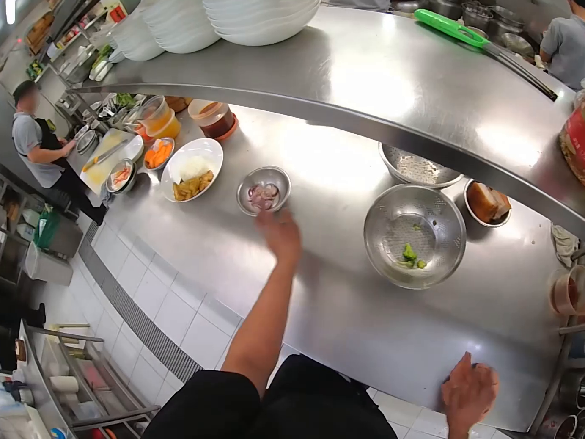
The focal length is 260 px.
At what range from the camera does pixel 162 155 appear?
36.02 inches

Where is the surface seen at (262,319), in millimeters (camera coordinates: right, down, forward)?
(-55, 172, 426)

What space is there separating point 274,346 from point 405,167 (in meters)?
0.560

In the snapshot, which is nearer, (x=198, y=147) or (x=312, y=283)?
(x=312, y=283)

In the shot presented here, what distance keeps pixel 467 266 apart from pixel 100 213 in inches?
114.69

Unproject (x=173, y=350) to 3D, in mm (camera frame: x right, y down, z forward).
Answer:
(-860, 887, 1504)

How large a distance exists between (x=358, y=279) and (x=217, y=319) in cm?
118.2

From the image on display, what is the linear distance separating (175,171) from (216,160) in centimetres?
17.0

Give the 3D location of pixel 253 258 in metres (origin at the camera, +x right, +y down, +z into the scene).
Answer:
(-0.107, 0.105, 0.701)

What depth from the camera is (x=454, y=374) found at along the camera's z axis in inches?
17.45

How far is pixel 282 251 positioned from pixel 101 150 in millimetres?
1287

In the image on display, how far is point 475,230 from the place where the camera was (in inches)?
23.42

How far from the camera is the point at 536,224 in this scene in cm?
55.7

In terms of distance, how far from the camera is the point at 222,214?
2.580 feet

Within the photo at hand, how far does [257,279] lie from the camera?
691 mm

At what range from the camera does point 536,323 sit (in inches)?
16.57

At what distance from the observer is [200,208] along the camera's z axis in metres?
0.813

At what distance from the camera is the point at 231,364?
1.196 feet

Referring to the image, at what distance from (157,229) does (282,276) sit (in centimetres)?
63.5
